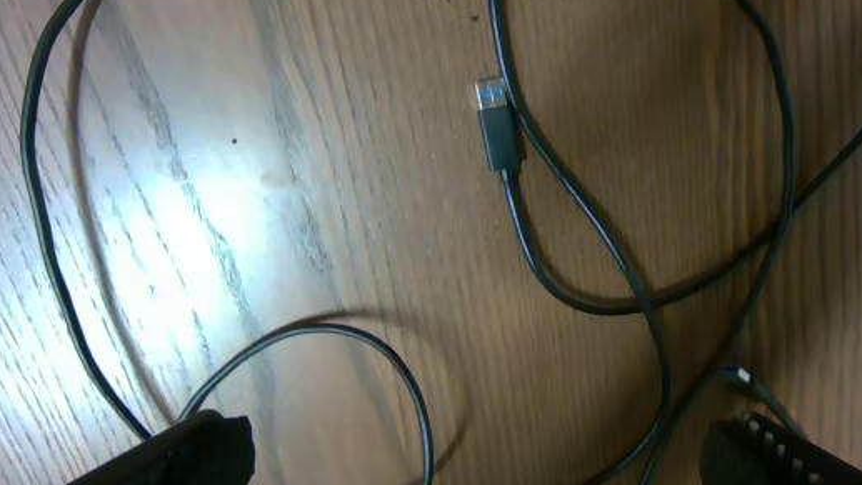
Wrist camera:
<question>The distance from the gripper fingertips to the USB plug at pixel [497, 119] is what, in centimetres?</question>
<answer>roughly 17.4 centimetres</answer>
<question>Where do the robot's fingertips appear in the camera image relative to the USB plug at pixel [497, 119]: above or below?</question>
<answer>below</answer>
